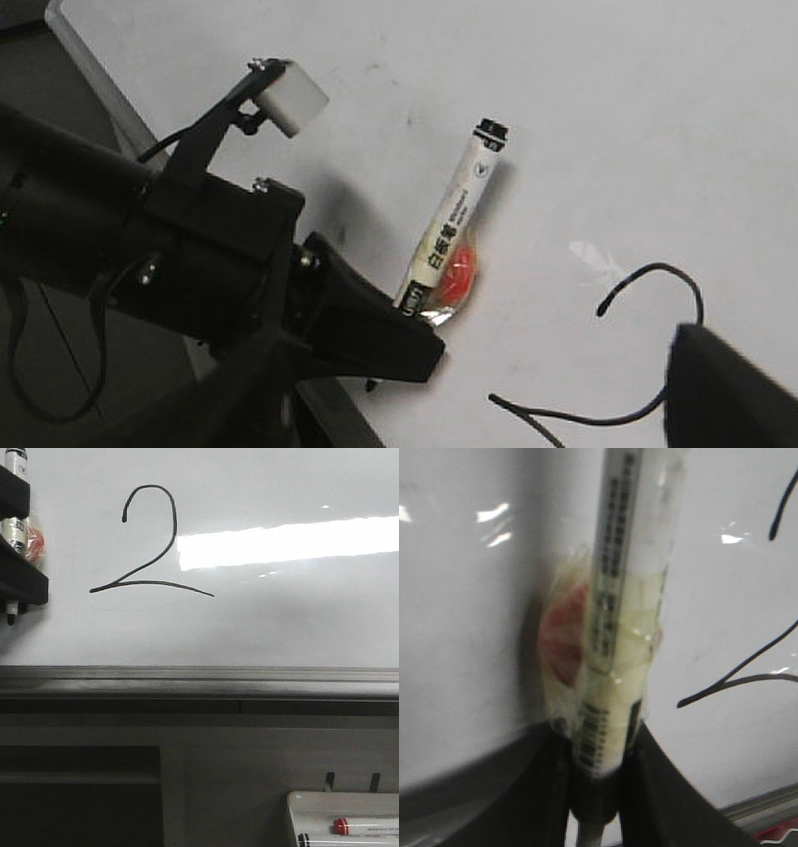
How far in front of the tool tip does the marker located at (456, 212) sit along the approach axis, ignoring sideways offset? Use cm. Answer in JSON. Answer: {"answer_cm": 20.5}
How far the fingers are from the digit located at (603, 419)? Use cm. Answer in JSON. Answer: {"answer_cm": 18.7}
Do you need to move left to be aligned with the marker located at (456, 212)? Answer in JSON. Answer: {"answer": true}
